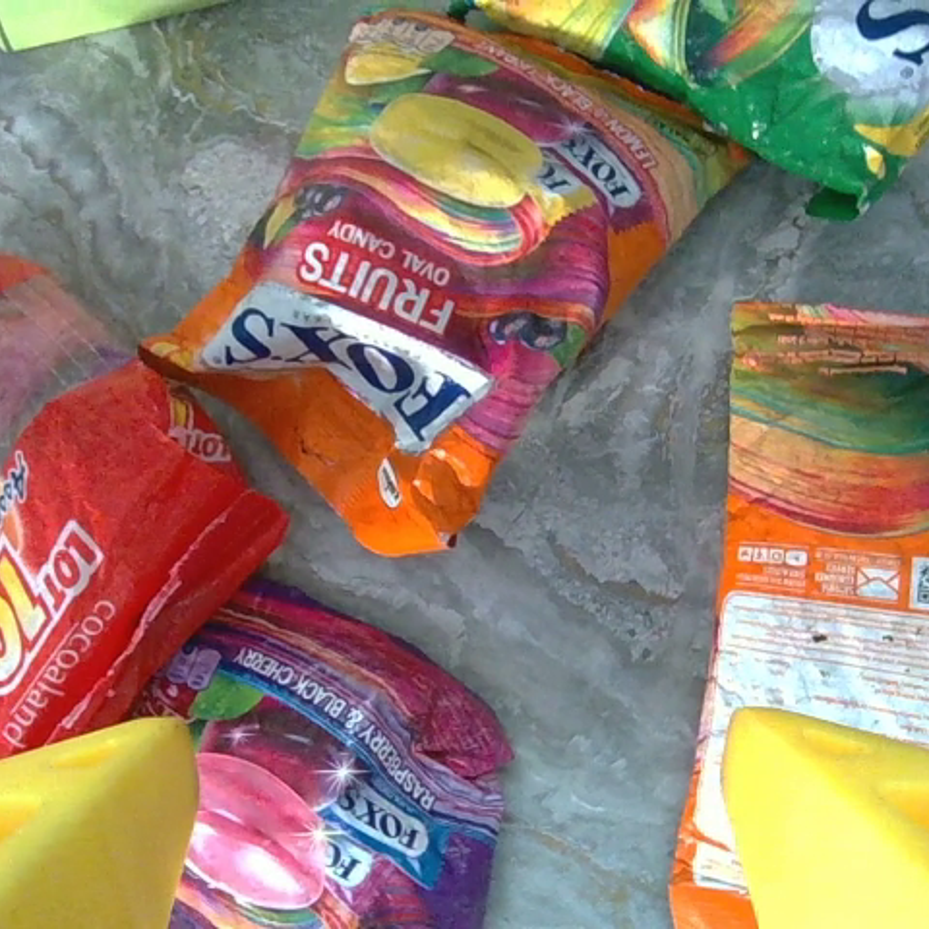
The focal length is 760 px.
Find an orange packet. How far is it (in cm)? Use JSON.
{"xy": [480, 192], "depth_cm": 19.9}
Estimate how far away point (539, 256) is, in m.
0.20
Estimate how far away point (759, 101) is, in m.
0.19
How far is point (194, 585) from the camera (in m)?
0.20
